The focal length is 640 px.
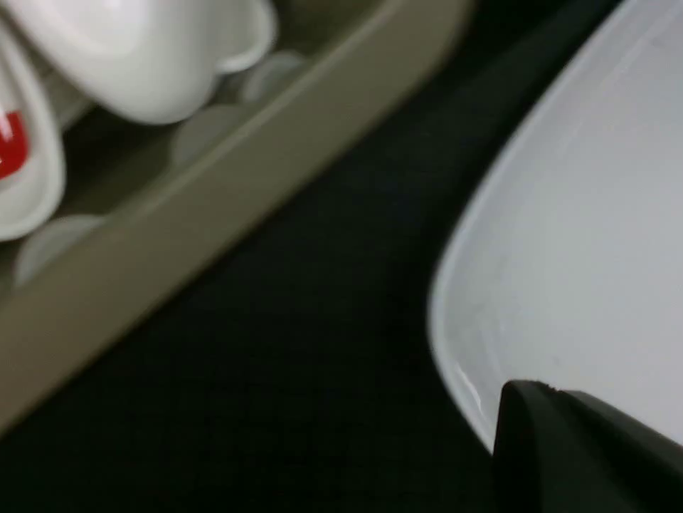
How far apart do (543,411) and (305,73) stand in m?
0.063

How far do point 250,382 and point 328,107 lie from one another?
4.12 inches

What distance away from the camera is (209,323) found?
0.599 ft

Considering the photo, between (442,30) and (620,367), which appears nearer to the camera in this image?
(442,30)

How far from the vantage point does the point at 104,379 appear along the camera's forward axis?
0.575 feet

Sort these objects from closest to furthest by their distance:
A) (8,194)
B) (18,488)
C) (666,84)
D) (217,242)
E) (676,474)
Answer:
(676,474), (217,242), (8,194), (18,488), (666,84)

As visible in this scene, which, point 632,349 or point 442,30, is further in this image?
point 632,349

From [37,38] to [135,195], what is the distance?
4.0 cm

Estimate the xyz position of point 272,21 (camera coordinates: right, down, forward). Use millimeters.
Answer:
(-15, -51, 141)

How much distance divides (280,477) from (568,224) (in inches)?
4.75

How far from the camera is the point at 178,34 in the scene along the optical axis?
0.392 feet

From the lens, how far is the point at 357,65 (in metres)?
0.106

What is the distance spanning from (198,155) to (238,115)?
1.1 cm

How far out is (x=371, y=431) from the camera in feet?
0.647

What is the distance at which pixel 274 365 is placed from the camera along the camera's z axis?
0.188m

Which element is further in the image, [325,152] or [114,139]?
[114,139]

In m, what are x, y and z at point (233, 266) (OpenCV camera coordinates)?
(-0.031, 0.003, 0.184)

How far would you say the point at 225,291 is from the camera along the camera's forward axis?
183 millimetres

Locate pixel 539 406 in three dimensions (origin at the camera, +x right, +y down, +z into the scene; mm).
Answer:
(29, 22, 97)

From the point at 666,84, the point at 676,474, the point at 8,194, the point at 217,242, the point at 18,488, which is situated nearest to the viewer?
the point at 676,474

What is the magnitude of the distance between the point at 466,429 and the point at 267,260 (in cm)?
8.4

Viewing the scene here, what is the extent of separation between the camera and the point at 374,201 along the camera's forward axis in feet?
0.636

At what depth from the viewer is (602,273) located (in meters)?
0.216
